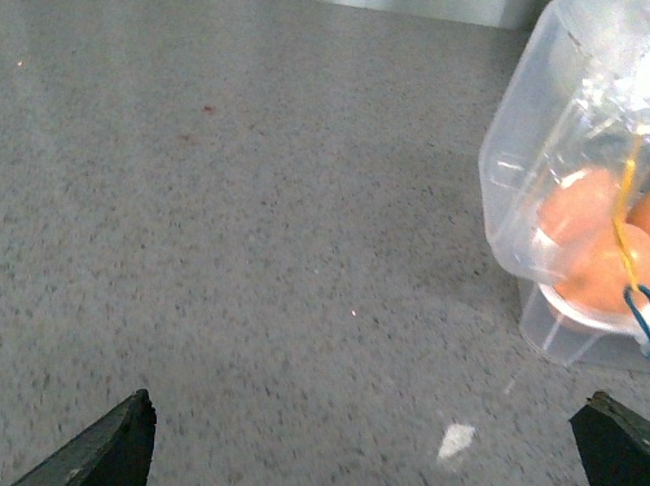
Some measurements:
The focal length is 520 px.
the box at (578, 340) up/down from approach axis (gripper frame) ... 0.06 metres down.
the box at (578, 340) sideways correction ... 0.11 metres right.
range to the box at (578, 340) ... 0.23 metres.
